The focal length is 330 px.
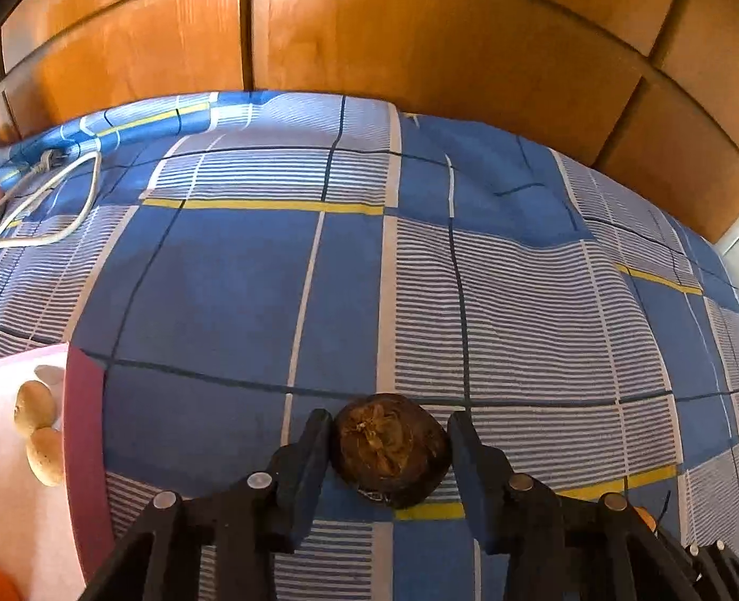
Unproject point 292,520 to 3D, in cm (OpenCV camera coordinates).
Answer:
(-1.9, 5.1, 6.3)

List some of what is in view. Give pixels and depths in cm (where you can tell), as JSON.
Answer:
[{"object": "dark brown round fruit", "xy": [392, 450], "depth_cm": 10.0}, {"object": "blue checked bedcover", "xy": [445, 292], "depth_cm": 16.4}, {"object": "pink tray", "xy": [80, 441]}, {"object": "white power cord", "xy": [58, 236]}]

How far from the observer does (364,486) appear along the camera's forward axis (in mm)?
96

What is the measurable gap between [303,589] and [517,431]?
11.1 cm

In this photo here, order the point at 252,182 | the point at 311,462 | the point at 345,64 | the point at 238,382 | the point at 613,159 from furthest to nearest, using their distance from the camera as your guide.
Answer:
1. the point at 613,159
2. the point at 345,64
3. the point at 252,182
4. the point at 238,382
5. the point at 311,462

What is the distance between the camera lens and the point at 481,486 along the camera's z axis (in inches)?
2.82

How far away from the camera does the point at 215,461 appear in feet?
0.348

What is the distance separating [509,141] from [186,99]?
308 mm

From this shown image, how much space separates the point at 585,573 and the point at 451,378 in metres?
0.101

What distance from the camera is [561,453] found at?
121mm

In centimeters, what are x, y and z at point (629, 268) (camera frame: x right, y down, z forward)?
(20.7, -3.2, 20.2)

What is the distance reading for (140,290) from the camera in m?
0.144

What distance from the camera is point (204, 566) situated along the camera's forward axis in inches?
3.21

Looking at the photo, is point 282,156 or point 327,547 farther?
point 282,156

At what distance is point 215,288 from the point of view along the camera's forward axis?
5.96 inches

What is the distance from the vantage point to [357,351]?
142mm

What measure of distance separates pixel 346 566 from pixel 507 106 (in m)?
0.369

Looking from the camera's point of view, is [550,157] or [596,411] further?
[550,157]
